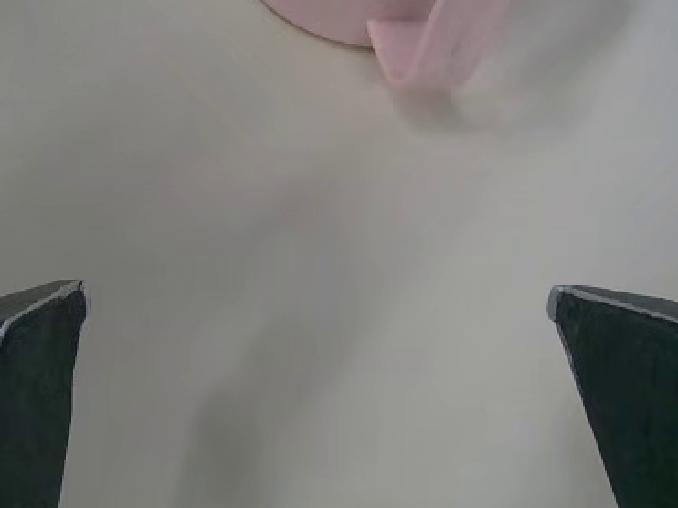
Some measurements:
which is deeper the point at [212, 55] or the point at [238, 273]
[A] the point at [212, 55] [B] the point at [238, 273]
[A] the point at [212, 55]
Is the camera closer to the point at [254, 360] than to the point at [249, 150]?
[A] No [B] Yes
[B] Yes
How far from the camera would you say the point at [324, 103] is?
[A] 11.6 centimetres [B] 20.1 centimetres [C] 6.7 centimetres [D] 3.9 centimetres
[B] 20.1 centimetres
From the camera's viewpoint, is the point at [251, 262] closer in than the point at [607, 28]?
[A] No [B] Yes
[B] Yes
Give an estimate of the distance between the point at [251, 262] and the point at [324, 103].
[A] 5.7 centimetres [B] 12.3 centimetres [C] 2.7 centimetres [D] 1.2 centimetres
[A] 5.7 centimetres
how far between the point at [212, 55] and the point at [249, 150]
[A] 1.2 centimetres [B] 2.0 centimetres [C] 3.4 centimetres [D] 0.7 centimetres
[C] 3.4 centimetres
